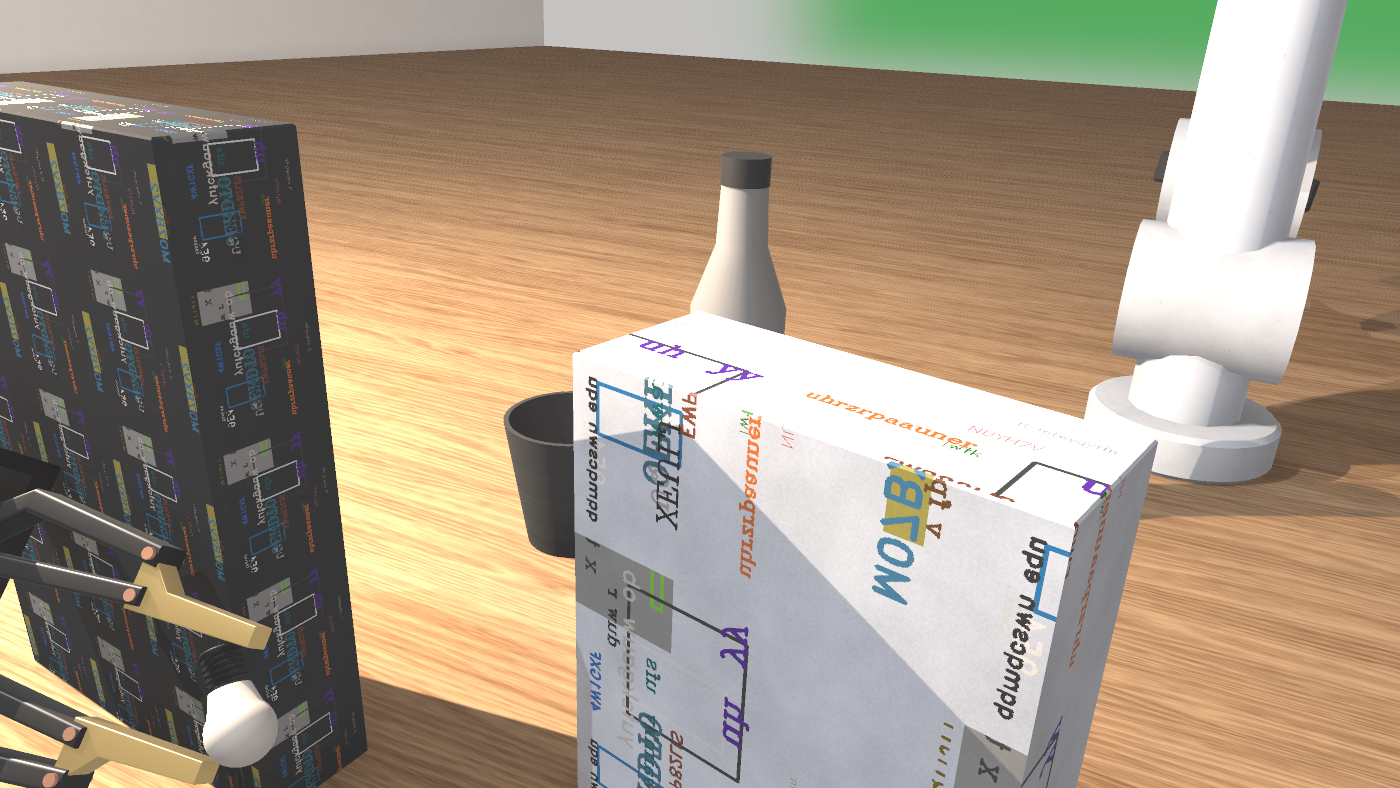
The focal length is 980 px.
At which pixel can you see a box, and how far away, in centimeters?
(177,410), 33.7 centimeters

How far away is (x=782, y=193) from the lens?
1705 millimetres

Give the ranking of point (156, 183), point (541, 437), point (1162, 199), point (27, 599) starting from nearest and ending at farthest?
1. point (156, 183)
2. point (27, 599)
3. point (541, 437)
4. point (1162, 199)

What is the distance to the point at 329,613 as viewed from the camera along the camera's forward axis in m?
0.40

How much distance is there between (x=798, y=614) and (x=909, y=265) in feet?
3.38

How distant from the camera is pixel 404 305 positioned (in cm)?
104.1

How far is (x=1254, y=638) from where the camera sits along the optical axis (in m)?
0.55

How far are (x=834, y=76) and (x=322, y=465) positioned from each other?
415.4 centimetres

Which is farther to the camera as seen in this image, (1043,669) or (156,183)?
(156,183)

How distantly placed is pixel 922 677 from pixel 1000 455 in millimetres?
67

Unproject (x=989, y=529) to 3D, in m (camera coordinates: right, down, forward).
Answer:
(0.074, 0.035, 0.252)

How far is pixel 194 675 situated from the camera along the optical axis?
394mm

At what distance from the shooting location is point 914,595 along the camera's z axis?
0.27m

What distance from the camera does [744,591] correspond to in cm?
31.5

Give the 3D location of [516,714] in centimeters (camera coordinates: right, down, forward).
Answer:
(-8.7, 15.2, 46.5)

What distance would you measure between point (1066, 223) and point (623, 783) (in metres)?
1.39

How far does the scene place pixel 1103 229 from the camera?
1.53 meters

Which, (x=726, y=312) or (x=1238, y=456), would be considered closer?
(x=726, y=312)
